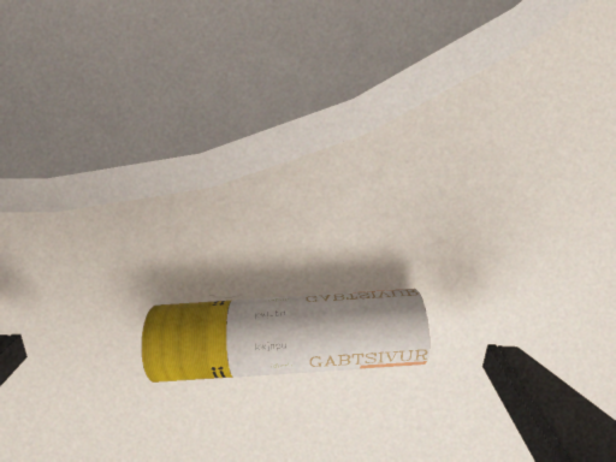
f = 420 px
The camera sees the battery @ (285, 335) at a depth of 9.5 centimetres.
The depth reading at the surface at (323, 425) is 12.9 centimetres.
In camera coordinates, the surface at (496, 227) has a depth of 10.4 centimetres.
